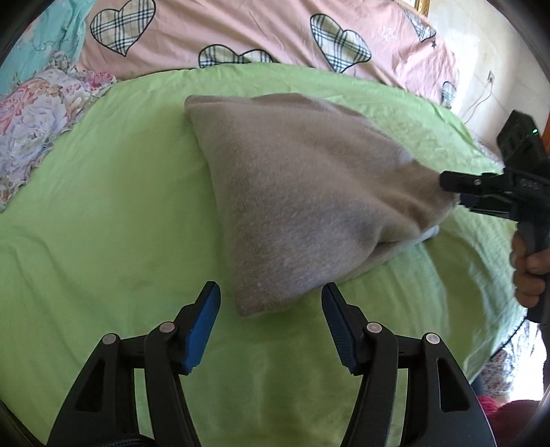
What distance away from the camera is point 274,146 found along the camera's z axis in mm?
149

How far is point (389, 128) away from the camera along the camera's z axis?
369 mm

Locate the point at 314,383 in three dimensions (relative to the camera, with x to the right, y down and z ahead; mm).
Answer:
(28, 97, 108)

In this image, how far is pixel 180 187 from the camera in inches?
7.62

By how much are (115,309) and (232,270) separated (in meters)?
0.095

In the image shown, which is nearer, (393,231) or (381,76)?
(393,231)

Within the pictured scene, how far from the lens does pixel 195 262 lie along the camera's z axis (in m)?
0.149

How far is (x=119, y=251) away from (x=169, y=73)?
1.568 ft

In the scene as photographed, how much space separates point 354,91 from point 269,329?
1.895 feet

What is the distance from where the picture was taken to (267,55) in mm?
415

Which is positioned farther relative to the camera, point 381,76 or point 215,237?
point 381,76

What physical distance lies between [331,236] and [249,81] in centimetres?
42.5

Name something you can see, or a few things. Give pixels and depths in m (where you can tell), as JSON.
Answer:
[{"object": "green sheet", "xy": [103, 206], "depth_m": 0.168}, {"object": "wall", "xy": [481, 51]}, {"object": "folded garment", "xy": [303, 193], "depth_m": 0.127}]

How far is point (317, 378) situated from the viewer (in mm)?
110

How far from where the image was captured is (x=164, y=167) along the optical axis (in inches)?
8.23

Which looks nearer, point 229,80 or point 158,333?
point 158,333

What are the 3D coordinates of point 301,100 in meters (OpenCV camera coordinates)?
(0.044, -0.181, 0.254)

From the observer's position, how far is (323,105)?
9.85 inches
